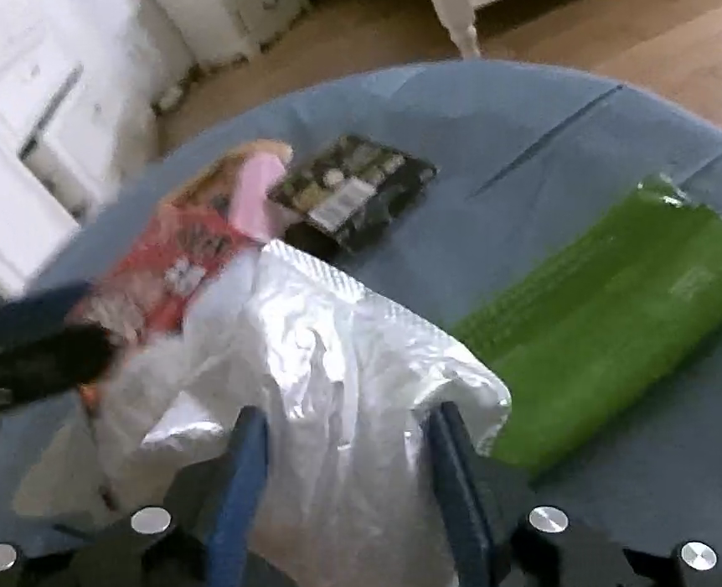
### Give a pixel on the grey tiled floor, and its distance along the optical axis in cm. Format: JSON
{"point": null, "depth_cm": null}

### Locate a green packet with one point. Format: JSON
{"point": [614, 311]}

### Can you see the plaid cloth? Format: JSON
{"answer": false}

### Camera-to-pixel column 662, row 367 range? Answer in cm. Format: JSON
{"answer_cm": 13.3}

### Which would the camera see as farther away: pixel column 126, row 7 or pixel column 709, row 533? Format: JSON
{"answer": "pixel column 126, row 7"}

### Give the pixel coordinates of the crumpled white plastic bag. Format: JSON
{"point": [328, 376]}

